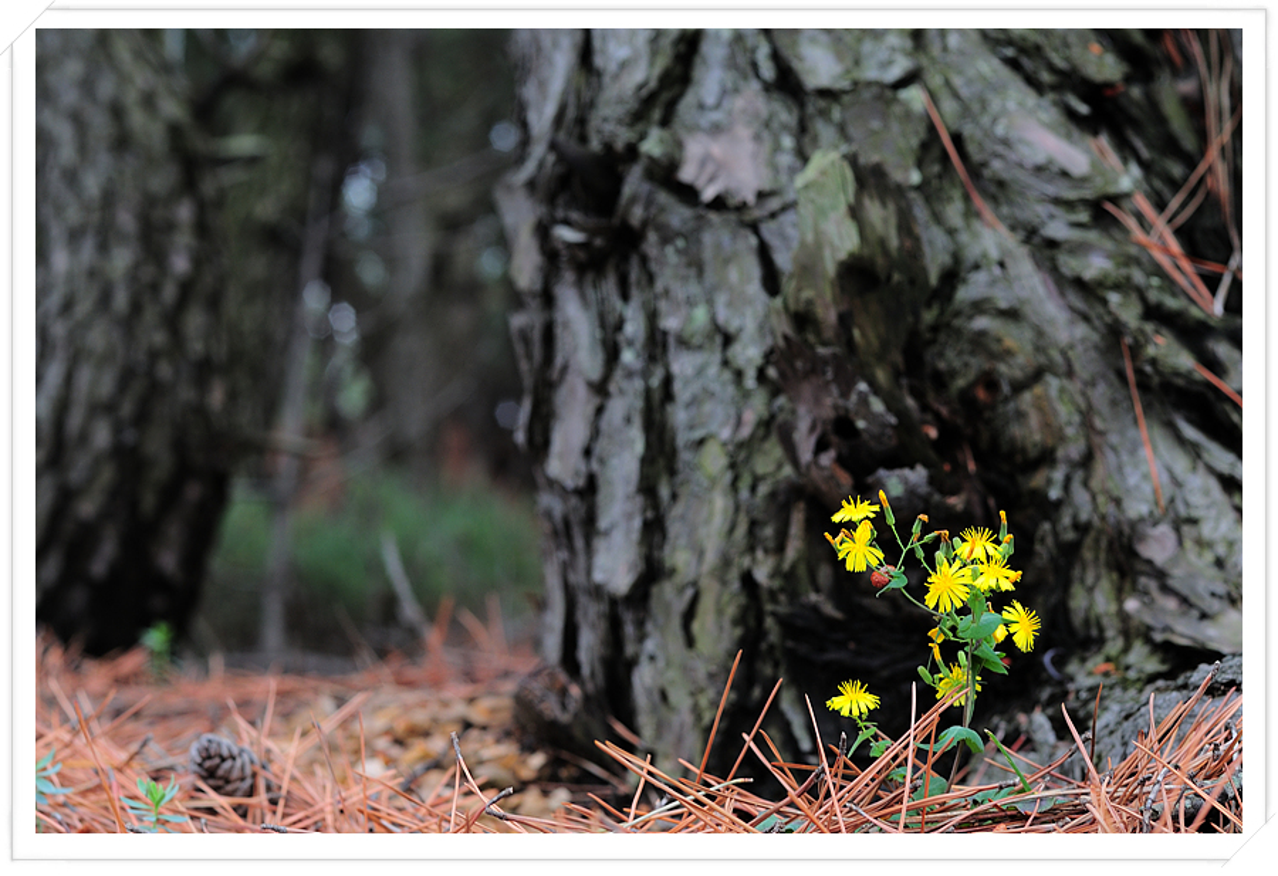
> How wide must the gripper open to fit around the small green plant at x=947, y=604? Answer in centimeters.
11.2 centimeters
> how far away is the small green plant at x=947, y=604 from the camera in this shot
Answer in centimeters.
41.7 centimeters
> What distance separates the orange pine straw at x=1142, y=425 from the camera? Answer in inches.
22.5 inches
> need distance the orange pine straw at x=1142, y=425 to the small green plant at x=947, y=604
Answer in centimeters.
24.4 centimeters
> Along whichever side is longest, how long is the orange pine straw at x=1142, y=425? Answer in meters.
0.109 meters
